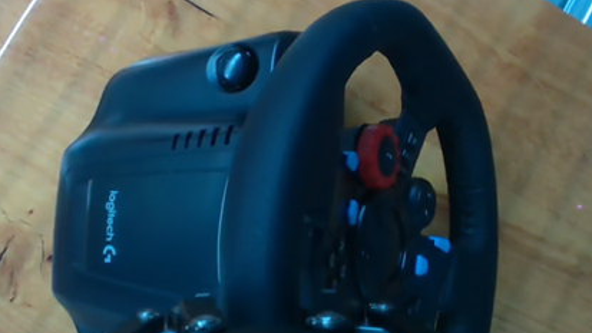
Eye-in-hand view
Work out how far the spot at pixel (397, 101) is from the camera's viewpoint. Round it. 55 centimetres
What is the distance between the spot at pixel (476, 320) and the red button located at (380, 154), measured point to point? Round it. 17 centimetres
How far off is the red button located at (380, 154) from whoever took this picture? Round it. 35 centimetres
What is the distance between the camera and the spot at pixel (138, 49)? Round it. 51 centimetres
